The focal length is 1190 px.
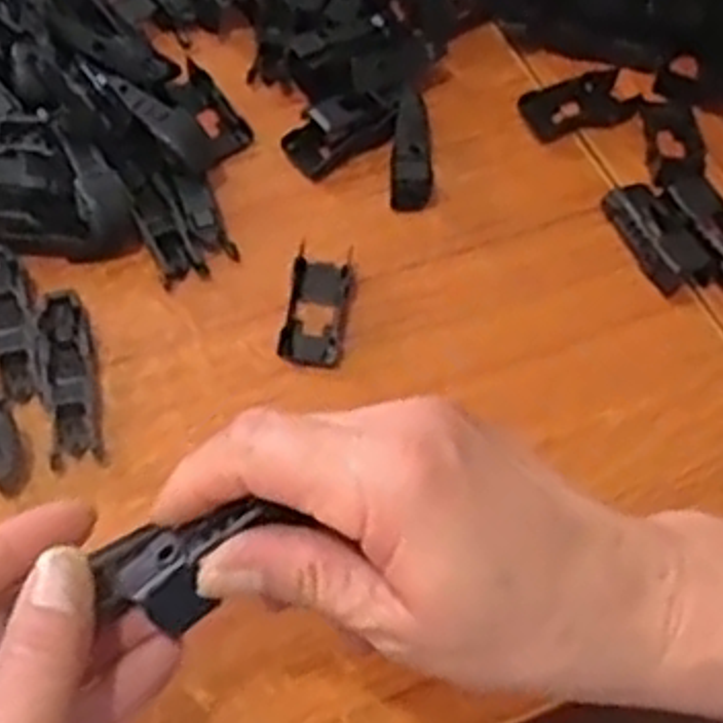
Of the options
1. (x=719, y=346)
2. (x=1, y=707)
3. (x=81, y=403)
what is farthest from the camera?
(x=719, y=346)

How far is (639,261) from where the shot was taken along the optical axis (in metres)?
0.511

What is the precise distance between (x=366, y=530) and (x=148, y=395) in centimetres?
18.0

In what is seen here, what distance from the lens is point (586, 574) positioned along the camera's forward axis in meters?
0.307

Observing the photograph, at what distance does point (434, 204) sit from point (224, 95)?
4.46 inches

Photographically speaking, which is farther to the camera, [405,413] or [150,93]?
[150,93]

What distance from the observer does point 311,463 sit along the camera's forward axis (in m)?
0.308

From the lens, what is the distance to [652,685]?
1.009 ft

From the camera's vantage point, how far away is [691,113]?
1.827ft

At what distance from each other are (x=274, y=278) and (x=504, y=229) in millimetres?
108

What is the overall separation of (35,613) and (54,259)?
0.684 feet

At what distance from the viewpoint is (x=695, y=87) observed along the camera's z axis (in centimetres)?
57.8

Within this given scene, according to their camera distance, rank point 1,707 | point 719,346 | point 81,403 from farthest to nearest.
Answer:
point 719,346, point 81,403, point 1,707

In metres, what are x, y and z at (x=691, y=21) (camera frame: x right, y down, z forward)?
(0.158, -0.163, 0.569)

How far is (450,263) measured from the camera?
1.657ft

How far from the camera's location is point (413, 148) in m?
0.510

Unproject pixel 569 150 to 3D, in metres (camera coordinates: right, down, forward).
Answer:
(0.096, -0.098, 0.550)

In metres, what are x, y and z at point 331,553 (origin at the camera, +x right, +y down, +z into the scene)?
(-0.008, 0.051, 0.319)

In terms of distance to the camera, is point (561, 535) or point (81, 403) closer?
point (561, 535)

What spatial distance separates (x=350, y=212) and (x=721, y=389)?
170mm

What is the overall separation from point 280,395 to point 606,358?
135 millimetres

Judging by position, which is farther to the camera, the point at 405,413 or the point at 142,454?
the point at 142,454

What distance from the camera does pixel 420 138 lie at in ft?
1.697
